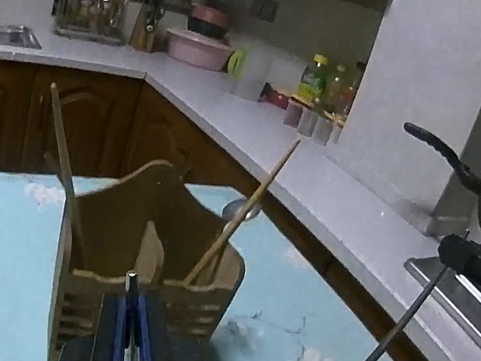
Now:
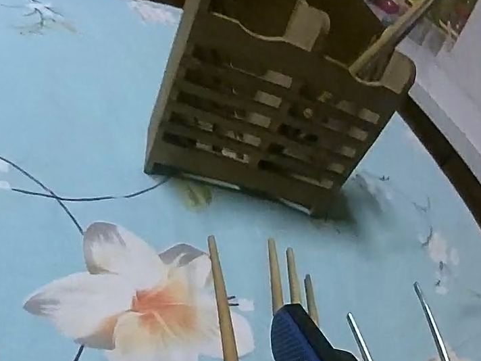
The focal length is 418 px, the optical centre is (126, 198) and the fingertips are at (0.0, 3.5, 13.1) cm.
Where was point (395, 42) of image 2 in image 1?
[229, 237]
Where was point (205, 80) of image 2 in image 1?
[77, 312]
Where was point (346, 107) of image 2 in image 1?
[189, 307]
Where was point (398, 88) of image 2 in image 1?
[231, 285]
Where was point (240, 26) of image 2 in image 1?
[95, 277]
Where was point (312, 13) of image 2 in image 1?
[153, 243]
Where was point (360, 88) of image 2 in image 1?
[196, 294]
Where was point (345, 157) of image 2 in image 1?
[198, 334]
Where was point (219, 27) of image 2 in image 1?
[79, 281]
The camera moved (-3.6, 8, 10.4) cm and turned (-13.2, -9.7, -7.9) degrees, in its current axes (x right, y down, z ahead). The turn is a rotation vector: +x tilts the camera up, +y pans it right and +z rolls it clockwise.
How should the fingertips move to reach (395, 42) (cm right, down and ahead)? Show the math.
In image 1: (229, 237)
Lens distortion: too large to triangulate
Depth ≈ 22.5 cm
Right of the camera ≈ 18.2 cm
Down from the camera ≈ -10.5 cm
From the fingertips = (right, down, depth) - fingertips = (18.2, -10.5, 22.5) - (0.0, 3.5, 13.1) = (18.2, -14.0, 9.4) cm
If I closed now, would that point be between the fingertips? no
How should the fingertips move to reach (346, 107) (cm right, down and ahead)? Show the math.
In image 1: (189, 307)
Lens distortion: too large to triangulate
Depth ≈ 23.1 cm
Right of the camera ≈ 13.8 cm
Down from the camera ≈ -5.6 cm
From the fingertips = (right, down, depth) - fingertips = (13.8, -5.6, 23.1) - (0.0, 3.5, 13.1) = (13.8, -9.1, 10.0) cm
If I closed now, would that point be between the fingertips? no
